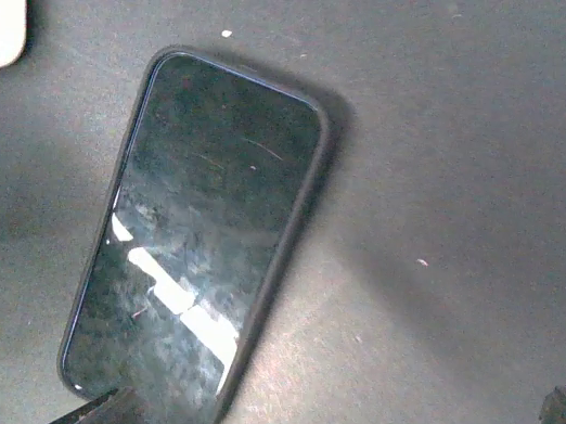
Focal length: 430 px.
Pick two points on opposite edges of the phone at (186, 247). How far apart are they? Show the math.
Physical span: about 8.0 cm
Opposite edges: (103, 219), (279, 278)
Span in pixels = sqrt((279 - 103)^2 + (278 - 219)^2) = 186 px
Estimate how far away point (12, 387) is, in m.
0.20
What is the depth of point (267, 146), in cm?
16.4
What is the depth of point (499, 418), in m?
0.16
